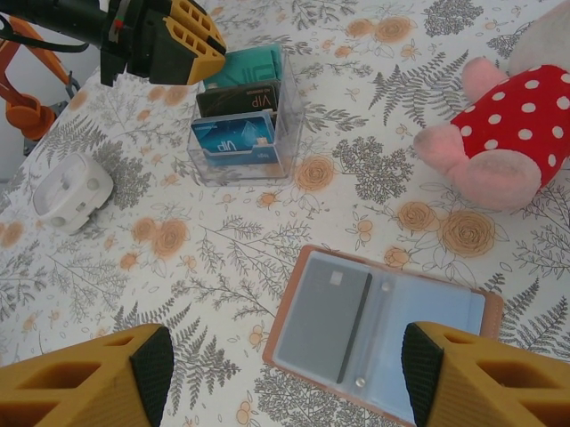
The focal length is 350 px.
**Question:** How many inches is the red polka-dot outfit from the camera along each axis? The axes are x right, y down, z forward; give signed x, y, z.
**Answer:** 6.0, -2.5, 9.1

**Question:** Tell me the x, y, z offset in inches from the gripper's fingertips to the white round gadget, along camera axes x right, y down, z forward.
**Answer:** -9.9, -2.5, 12.4

**Question:** Where in 3D space is the greyish card, relative to the camera? Use the camera axes x right, y down, z forward and give the answer in inches.
**Answer:** 1.4, 3.1, 10.9

